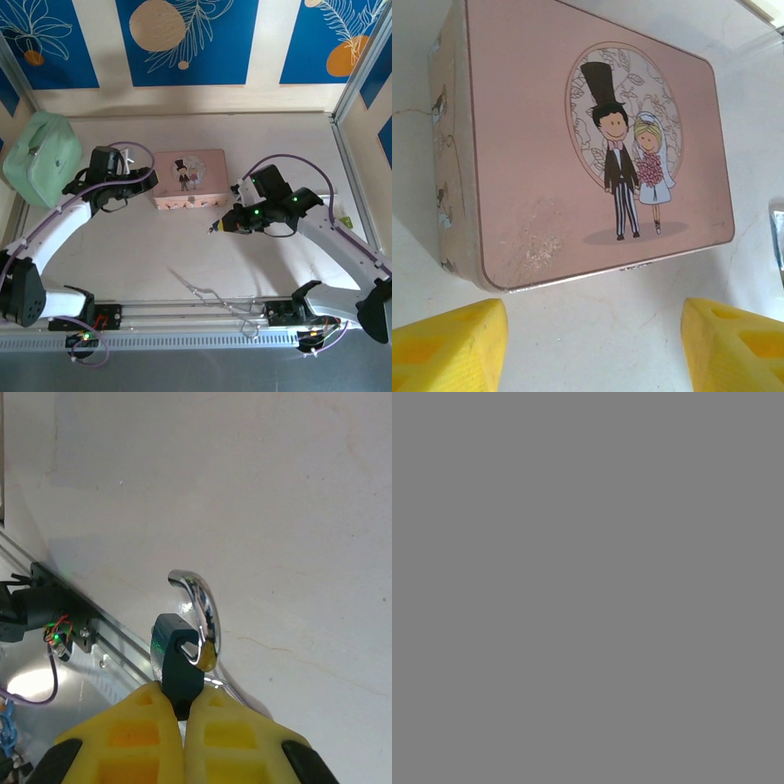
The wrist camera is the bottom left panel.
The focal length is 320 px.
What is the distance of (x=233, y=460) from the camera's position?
25.8cm

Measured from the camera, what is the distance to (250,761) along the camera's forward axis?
62mm

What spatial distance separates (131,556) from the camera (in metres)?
0.36

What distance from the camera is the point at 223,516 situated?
27.3cm

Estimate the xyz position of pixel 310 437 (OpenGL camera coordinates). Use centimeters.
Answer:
(7.6, 10.0, -21.6)

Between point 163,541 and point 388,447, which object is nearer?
point 388,447

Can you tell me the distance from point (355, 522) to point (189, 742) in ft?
0.62

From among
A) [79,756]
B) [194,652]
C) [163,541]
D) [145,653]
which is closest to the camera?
[79,756]

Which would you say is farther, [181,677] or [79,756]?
[181,677]

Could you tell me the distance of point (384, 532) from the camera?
19.8 cm

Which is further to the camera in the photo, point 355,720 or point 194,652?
point 355,720

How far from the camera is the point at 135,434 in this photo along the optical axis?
0.33 meters

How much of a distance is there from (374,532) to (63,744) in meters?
0.20

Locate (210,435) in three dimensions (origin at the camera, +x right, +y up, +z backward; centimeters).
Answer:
(1.2, 12.7, -26.8)

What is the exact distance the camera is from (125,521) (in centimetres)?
36.1

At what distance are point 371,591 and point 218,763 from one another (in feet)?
0.60

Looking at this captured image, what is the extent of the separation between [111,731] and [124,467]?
0.33m

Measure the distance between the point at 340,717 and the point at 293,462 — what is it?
18.3 cm

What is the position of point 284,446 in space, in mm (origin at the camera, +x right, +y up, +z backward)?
(62, 100, -229)

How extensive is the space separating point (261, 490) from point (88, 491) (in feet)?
0.82

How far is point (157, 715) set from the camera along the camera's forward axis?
2.94 inches

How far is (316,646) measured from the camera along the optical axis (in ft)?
0.78

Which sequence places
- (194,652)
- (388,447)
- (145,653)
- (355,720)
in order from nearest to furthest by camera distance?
(194,652), (388,447), (355,720), (145,653)
